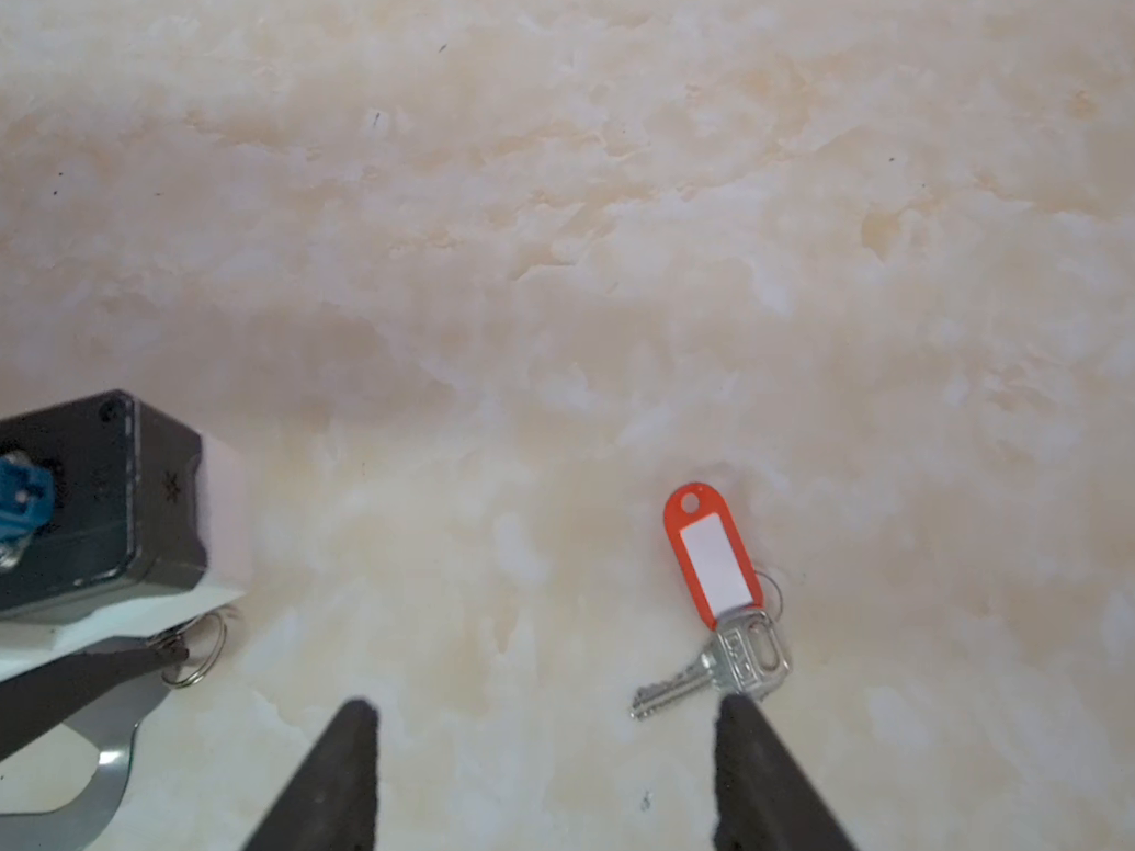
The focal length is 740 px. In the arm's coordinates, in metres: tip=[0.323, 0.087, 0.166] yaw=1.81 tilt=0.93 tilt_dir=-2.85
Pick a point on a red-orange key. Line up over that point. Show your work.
Red-orange key: pixel (714, 556)
Where the gripper would land: (564, 719)
Error right in the image ≈ 0.051 m
Error up in the image ≈ 0.045 m
Image right, in the arm's axes = (cos(yaw), sin(yaw)) = (cos(1.81), sin(1.81)) = (-0.237, 0.972)
Image up, in the arm's axes = (-sin(yaw), cos(yaw)) = (-0.972, -0.237)
Move = error right × image right + error up × image up = 0.051 × (-0.237, 0.972) + 0.045 × (-0.972, -0.237) = (-0.056, 0.039) m
Target = tip + move = (0.323, 0.087) + (-0.056, 0.039) = (0.267, 0.126) m
Distance to move = √((-0.056)² + 0.039²) = 0.068 m
Lined up already (within 0.02 m)? 0.068 ≥ 0.02, so no
